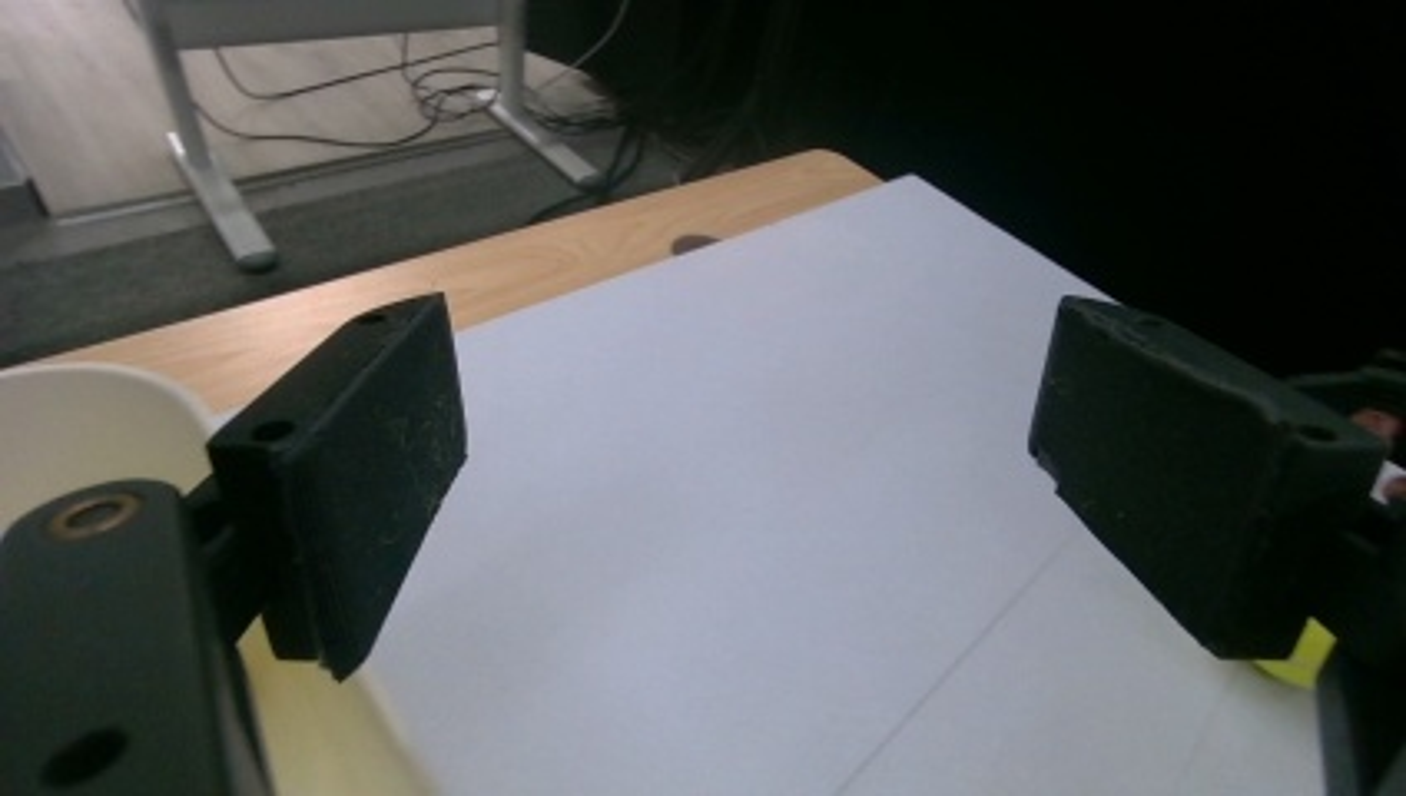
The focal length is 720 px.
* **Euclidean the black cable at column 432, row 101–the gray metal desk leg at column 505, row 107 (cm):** 23.8
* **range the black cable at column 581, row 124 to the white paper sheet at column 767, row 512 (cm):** 193.8
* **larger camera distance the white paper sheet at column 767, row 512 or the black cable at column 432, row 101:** black cable
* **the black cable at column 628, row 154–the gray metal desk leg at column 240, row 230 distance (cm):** 97.8
